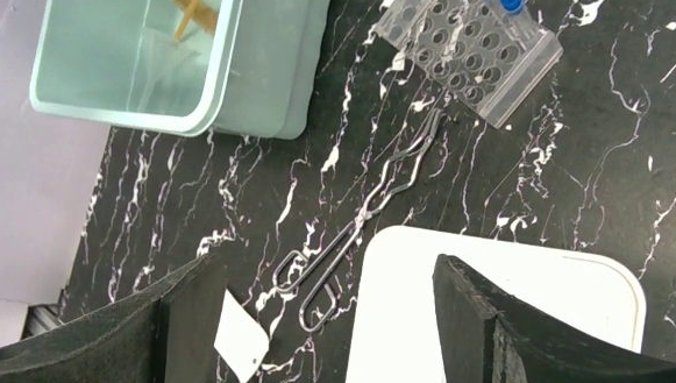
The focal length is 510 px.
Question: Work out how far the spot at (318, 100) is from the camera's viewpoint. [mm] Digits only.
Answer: 507

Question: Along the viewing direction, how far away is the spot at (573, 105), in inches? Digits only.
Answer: 14.5

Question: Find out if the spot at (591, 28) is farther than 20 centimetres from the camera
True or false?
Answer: True

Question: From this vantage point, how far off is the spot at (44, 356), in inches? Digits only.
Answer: 2.9

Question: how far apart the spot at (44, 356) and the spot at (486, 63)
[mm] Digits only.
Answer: 391

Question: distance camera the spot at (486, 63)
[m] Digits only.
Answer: 0.405

